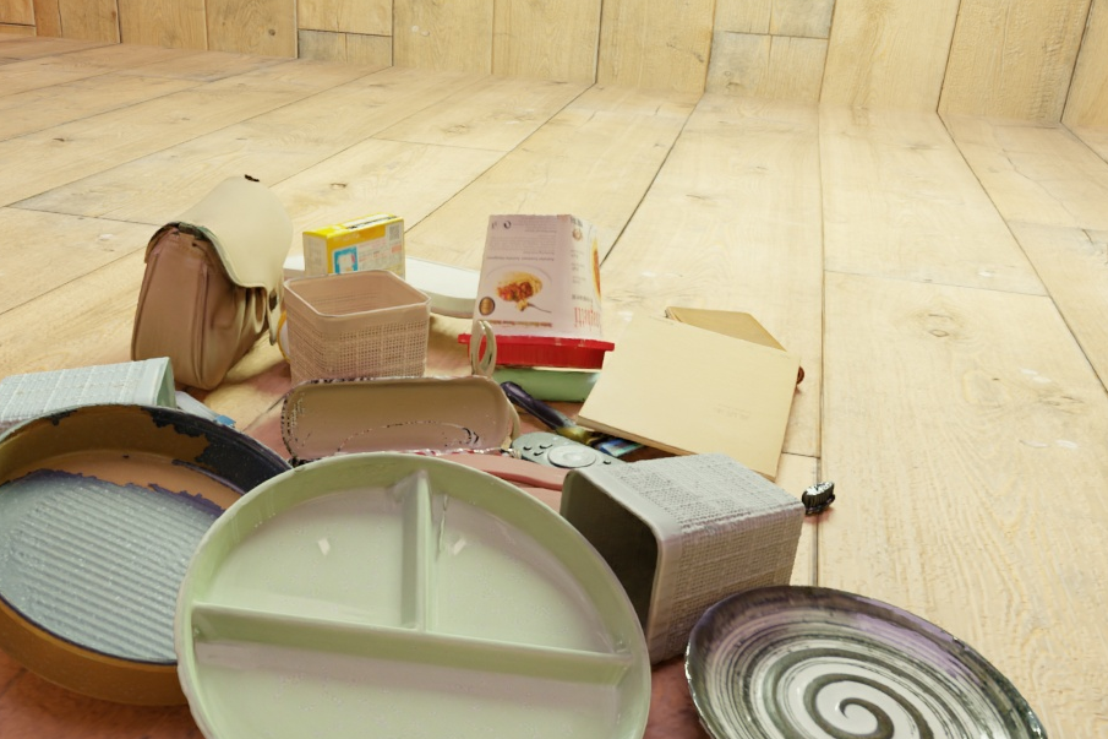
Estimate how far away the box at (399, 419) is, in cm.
77.6
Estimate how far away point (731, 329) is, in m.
1.006
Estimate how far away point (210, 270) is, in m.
0.895
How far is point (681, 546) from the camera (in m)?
0.599
